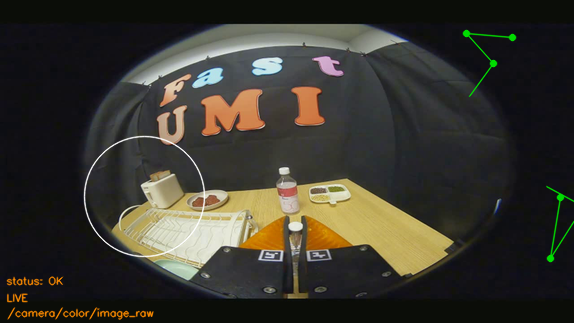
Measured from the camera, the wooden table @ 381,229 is 29 cm away.
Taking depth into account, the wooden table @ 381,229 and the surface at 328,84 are 77 cm apart.
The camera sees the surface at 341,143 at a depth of 71 cm.
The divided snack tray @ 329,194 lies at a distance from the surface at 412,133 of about 61 cm.
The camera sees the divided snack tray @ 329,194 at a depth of 54 cm.
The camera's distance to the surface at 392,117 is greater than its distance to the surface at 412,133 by 10 cm.
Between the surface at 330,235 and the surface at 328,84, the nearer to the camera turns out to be the surface at 330,235.
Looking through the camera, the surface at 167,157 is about 65 cm away.
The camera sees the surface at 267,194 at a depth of 64 cm.
